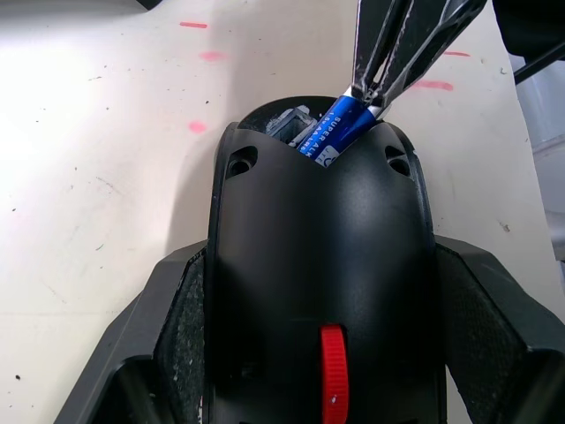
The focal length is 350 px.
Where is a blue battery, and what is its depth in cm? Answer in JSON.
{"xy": [348, 118], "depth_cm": 9.7}
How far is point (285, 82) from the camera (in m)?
0.14
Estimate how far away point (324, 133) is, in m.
0.10
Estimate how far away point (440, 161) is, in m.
0.13
